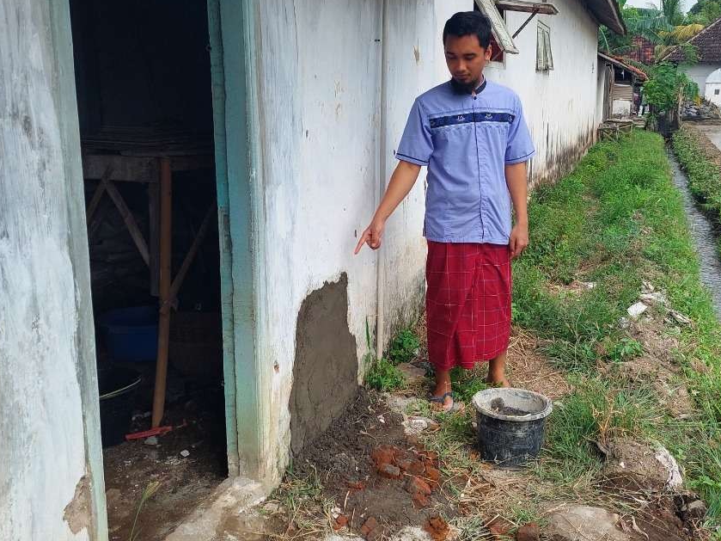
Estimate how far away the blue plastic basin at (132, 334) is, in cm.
370.7
